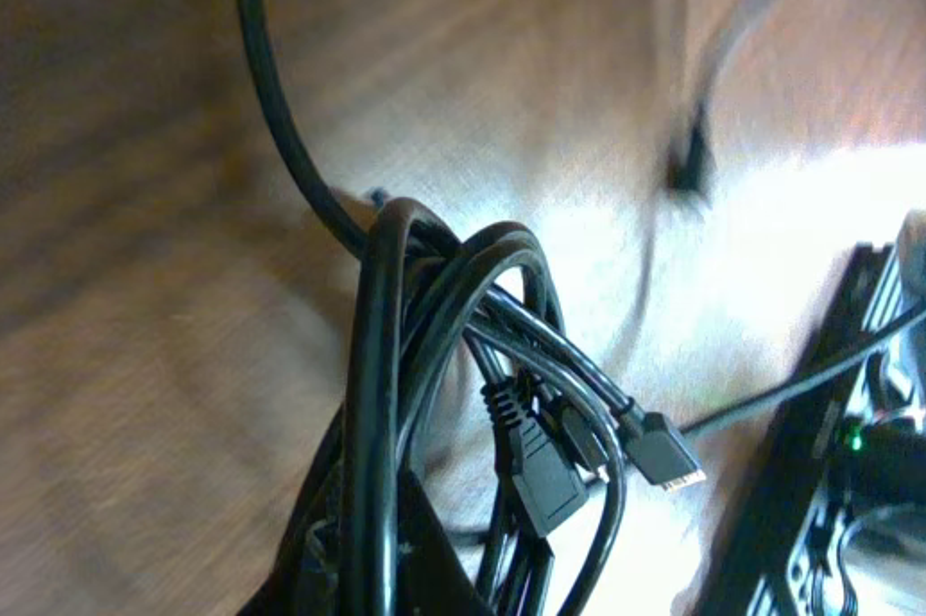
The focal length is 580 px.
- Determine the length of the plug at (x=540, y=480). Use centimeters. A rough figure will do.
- I make the plug at (x=540, y=480) about 4 cm.
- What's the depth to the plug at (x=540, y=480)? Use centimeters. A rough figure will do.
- It's roughly 16 cm from the lens.
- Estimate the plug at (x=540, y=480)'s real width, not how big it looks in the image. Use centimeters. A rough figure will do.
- Around 2 cm, I'd say.
